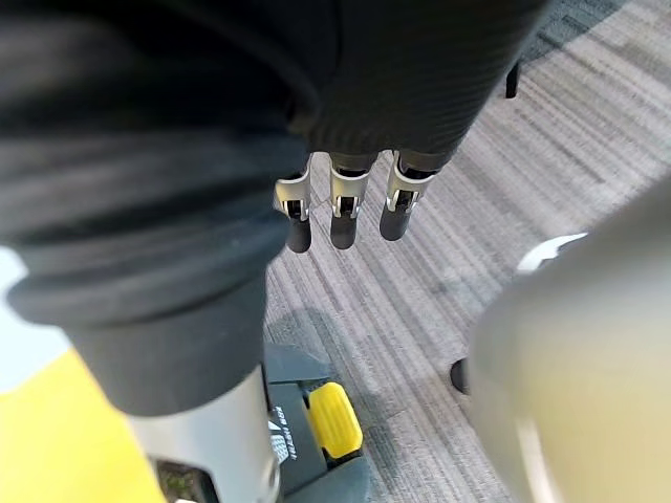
- viewer distance to the spot at column 633, row 427 (centimetres): 10
- viewer distance to the spot at column 433, row 436 (centimetres): 53
- viewer distance to the spot at column 647, row 242 (centimetres): 10
- viewer distance to the spot at column 347, row 408 (centimetres): 56
- viewer distance to the spot at column 524, row 482 (centimetres): 13
- viewer distance to the spot at column 408, row 194 (centimetres): 15
- range the spot at column 509, row 425 to the spot at column 647, row 242 (centimetres): 9
- the spot at column 509, row 425 camera range (centimetres): 14
